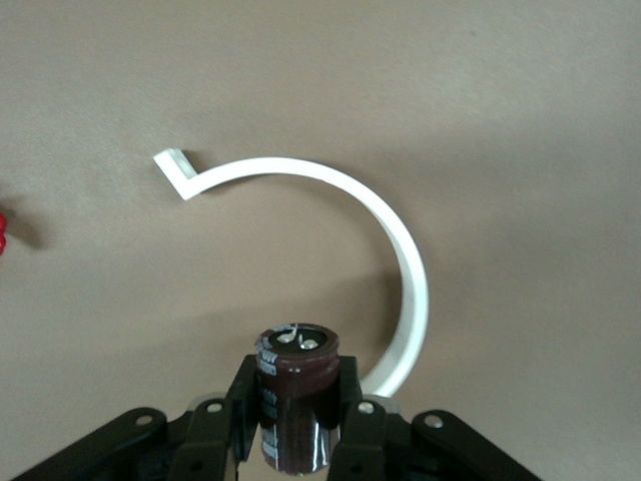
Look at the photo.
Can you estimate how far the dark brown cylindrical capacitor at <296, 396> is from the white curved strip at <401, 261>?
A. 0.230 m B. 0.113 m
B
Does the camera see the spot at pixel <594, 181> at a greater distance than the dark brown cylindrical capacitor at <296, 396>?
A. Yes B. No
A
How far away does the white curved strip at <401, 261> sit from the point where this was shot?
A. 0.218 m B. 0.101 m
A
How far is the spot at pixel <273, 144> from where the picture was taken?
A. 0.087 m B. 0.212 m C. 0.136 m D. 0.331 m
B
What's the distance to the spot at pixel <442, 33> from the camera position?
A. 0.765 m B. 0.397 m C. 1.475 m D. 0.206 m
D
